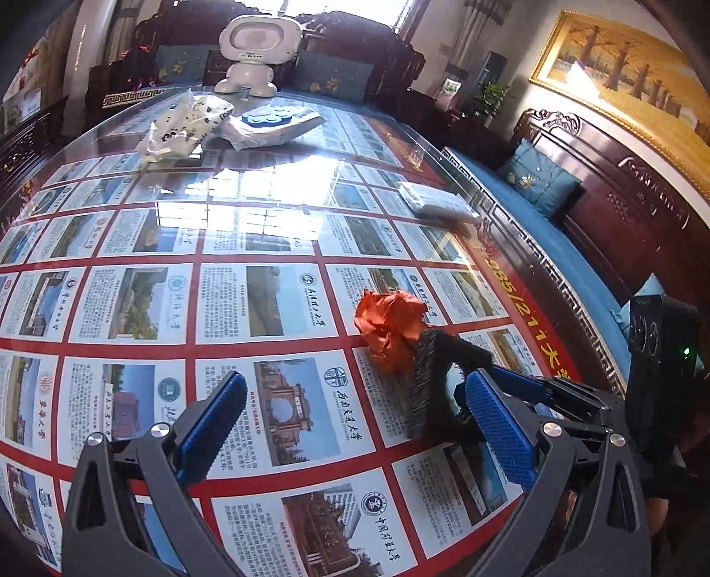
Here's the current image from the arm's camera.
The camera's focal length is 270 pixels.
Between the crumpled white bag @ (187, 124) and the blue lid @ (271, 120), the object deeper in the scene is the blue lid.
Of the flat pale packet @ (435, 204) and the point at (371, 236), nearest the camera position is the point at (371, 236).
The photo places the point at (266, 409) at a depth of 0.138 m.
The point at (357, 62) is at a depth of 1.327 m.
